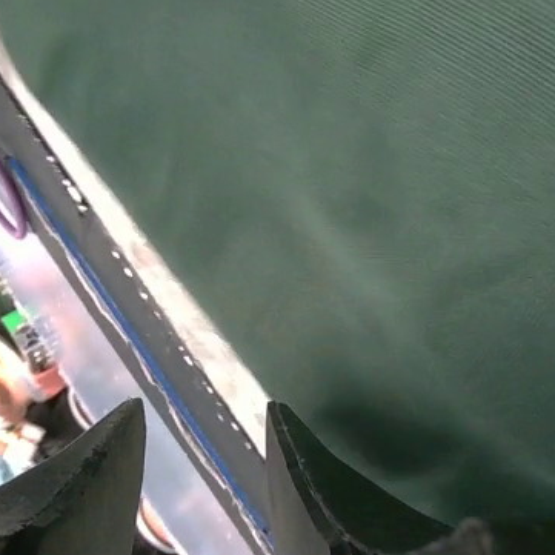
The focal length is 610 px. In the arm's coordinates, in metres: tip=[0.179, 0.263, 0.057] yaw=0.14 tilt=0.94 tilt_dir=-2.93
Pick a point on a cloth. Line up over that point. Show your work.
Cloth: pixel (422, 186)
Spot straight below the gripper: (304, 351)
Gap right in the image ≈ 0.016 m
Gap up in the image ≈ 0.063 m
Image right, in the arm's axes = (cos(yaw), sin(yaw)) = (cos(0.14), sin(0.14)) = (0.990, 0.140)
Image up, in the arm's axes = (-sin(yaw), cos(yaw)) = (-0.140, 0.990)
Move = gap right * image right + gap up * image up = 0.016 * (0.990, 0.140) + 0.063 * (-0.140, 0.990) = (0.007, 0.065) m
Goal = tip + move = (0.179, 0.263) + (0.007, 0.065) = (0.186, 0.328) m
Distance to move = sqrt(0.007^2 + 0.065^2) = 0.065 m
Already lined up (within 0.02 m)? 0.065 >= 0.02, so no
